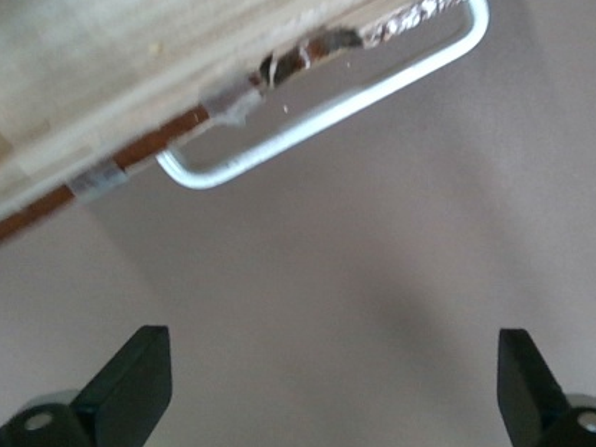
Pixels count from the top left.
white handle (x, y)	<336, 105>
